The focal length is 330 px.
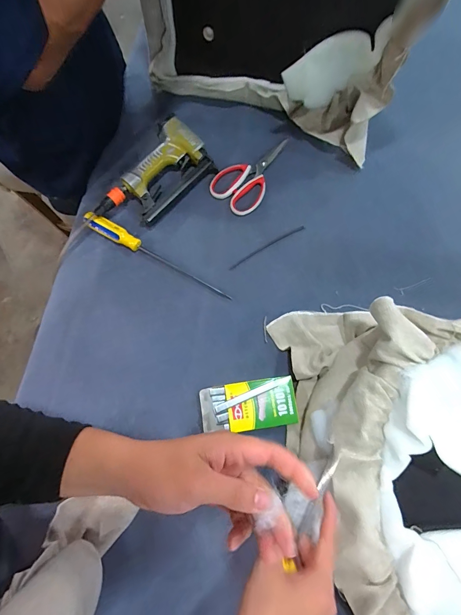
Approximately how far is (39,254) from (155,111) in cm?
100.6

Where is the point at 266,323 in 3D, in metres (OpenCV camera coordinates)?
(0.064, 0.028, 0.581)

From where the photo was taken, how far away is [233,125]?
66.1 centimetres

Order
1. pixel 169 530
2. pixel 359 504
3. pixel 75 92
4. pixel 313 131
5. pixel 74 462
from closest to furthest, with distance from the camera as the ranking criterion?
pixel 74 462, pixel 359 504, pixel 169 530, pixel 75 92, pixel 313 131

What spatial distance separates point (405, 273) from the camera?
60.8 cm

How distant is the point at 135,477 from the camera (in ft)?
0.911

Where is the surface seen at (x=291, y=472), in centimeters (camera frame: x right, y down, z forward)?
(5.3, 14.3, 28.3)

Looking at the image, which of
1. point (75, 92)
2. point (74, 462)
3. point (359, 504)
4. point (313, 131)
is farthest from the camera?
point (313, 131)

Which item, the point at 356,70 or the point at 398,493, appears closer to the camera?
the point at 398,493

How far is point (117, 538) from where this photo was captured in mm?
501

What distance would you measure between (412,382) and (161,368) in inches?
15.49

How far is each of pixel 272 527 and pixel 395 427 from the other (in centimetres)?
21.6

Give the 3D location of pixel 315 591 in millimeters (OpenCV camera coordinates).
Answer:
(81, 271, 313)

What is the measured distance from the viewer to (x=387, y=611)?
1.191 ft

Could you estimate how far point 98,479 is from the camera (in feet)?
0.939

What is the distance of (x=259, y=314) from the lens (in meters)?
0.587

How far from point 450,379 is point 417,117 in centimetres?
54.5

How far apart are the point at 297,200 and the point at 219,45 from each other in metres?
0.308

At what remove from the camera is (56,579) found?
0.300 metres

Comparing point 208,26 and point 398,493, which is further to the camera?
point 208,26

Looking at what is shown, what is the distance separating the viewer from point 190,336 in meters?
0.587

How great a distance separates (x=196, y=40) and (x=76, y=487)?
2.248ft

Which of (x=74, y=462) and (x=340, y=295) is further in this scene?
(x=340, y=295)
